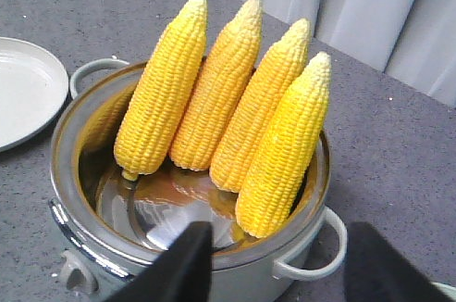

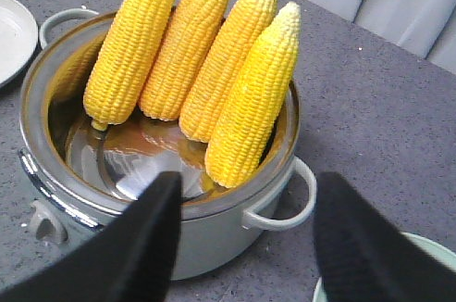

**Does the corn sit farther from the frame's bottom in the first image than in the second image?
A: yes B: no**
B

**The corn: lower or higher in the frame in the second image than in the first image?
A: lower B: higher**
B

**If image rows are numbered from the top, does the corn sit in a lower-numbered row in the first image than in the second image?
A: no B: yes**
A

